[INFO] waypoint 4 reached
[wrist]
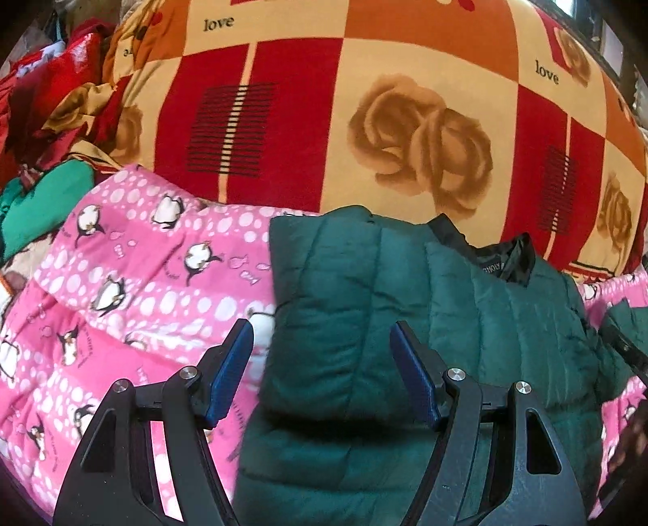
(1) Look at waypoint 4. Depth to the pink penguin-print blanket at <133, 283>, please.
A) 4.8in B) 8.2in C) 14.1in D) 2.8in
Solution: B
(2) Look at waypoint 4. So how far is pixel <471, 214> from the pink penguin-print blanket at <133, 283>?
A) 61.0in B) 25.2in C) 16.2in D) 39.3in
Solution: C
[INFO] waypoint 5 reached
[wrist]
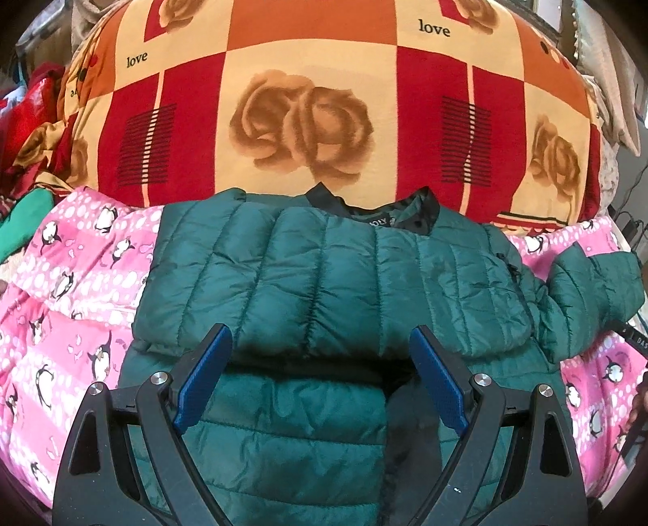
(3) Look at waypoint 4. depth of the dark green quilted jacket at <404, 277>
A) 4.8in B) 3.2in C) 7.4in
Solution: C
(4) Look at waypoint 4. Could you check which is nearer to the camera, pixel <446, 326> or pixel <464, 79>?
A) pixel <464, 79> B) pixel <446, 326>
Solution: B
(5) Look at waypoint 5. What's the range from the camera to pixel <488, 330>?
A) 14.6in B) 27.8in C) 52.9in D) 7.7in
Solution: D
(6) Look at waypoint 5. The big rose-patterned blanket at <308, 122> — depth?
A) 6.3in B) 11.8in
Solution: B
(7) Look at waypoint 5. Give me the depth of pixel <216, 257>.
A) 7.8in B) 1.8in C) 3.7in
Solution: A
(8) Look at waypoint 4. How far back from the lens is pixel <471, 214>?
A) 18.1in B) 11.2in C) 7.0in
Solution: B
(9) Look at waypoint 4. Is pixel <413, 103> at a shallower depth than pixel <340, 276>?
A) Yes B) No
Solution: B
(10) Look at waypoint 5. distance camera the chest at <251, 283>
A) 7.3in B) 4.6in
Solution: A
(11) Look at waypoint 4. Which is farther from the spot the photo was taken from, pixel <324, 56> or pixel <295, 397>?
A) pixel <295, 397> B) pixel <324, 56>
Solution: B
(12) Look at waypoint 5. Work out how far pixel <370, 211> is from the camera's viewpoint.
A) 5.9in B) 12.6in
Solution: B
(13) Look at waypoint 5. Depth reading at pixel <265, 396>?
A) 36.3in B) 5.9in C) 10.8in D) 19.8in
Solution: B
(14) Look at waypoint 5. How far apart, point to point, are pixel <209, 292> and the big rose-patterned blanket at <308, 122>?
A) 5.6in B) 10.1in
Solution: B
